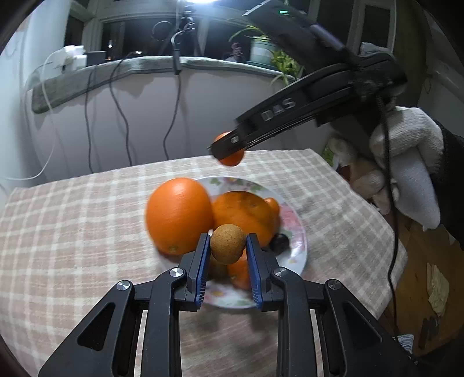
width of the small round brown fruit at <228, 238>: 2.4 cm
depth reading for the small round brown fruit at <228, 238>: 12.0 cm
